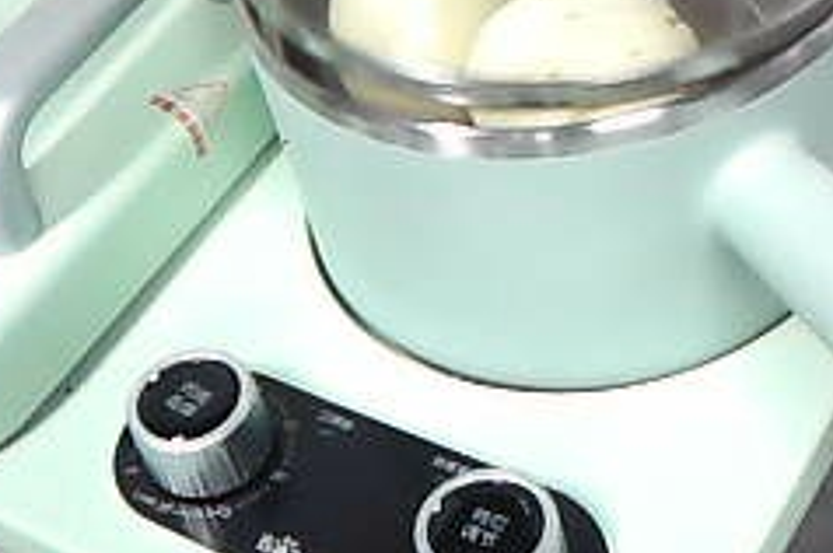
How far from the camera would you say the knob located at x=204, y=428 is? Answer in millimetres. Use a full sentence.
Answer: From the lens, the knob located at x=204, y=428 is about 382mm away.
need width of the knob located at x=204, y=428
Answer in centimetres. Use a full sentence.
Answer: The real-world width of the knob located at x=204, y=428 is close to 3.2cm.
